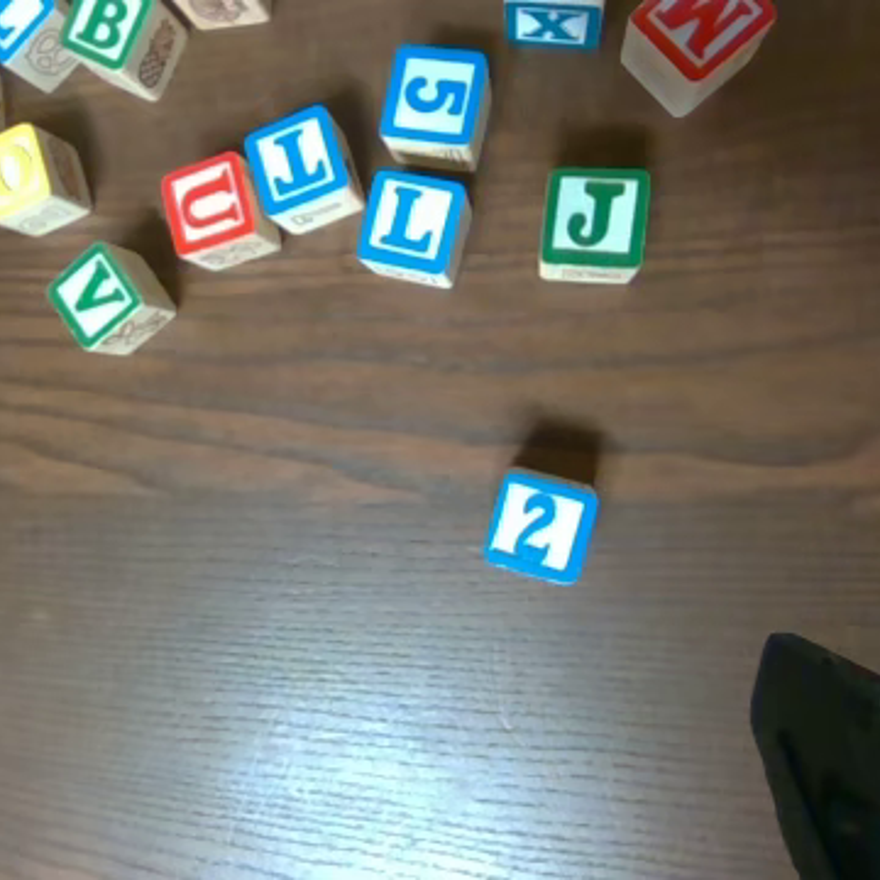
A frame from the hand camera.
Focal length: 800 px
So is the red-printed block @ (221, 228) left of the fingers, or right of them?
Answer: Left
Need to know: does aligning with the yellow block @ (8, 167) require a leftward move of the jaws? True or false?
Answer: True
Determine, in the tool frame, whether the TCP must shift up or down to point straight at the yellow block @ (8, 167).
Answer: Up
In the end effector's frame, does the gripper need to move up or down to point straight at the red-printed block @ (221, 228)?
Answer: Up
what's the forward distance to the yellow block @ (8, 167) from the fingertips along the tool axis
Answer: Approximately 23.6 cm
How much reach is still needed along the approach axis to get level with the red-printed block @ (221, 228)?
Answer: Approximately 20.6 cm
